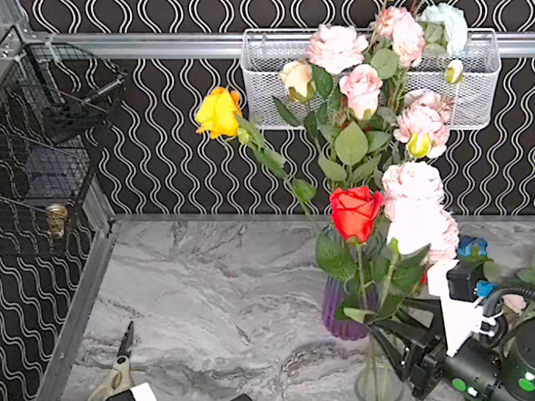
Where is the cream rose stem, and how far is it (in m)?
(297, 77), 0.810 m
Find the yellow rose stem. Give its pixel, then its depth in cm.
(218, 109), 77.7 cm
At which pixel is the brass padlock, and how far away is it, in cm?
(56, 212), 83.0 cm
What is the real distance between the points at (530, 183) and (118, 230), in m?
0.86
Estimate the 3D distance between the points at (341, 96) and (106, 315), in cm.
62.2
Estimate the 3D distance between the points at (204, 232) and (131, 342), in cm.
28.3
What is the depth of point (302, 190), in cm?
81.8
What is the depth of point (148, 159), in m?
1.16
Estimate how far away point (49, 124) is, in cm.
92.3
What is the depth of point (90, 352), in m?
1.02
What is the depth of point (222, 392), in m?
0.98
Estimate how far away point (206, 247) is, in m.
1.18
